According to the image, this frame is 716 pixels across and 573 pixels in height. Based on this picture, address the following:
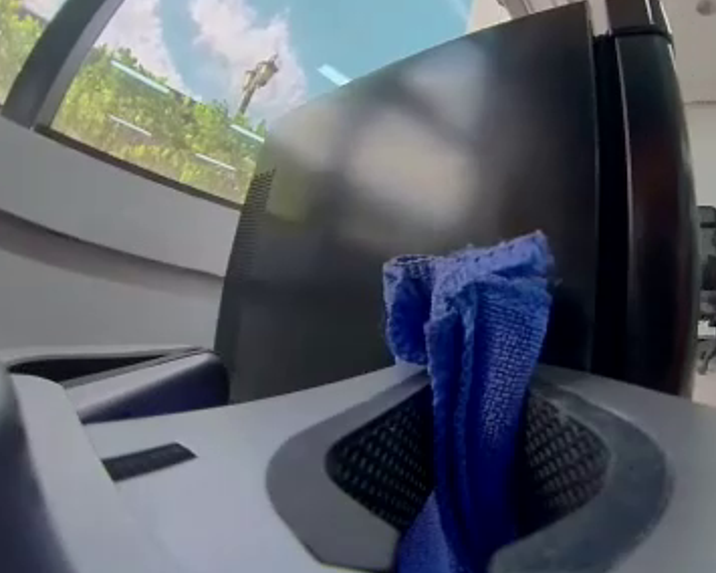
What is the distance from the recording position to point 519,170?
0.11 m

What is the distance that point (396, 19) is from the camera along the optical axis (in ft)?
3.36

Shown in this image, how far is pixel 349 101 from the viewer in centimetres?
21.4

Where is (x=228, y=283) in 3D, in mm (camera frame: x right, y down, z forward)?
(-132, 0, 329)

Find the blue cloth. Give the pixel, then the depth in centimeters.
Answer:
[472,293], 7.3 centimeters

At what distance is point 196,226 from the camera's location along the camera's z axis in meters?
0.43

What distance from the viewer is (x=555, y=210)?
0.09 m

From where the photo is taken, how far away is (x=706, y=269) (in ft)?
3.81

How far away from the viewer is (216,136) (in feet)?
2.60

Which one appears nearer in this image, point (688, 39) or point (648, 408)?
point (648, 408)

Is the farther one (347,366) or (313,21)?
(313,21)

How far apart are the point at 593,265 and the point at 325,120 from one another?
0.23m

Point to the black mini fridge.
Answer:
(424,194)

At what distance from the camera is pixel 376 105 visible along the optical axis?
188 mm

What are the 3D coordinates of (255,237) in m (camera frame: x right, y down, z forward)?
(-0.096, -0.043, 0.295)

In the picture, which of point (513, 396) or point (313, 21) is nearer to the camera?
point (513, 396)

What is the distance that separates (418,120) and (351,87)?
0.319 ft

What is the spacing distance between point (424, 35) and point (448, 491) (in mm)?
1648

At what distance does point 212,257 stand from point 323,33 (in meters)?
0.91
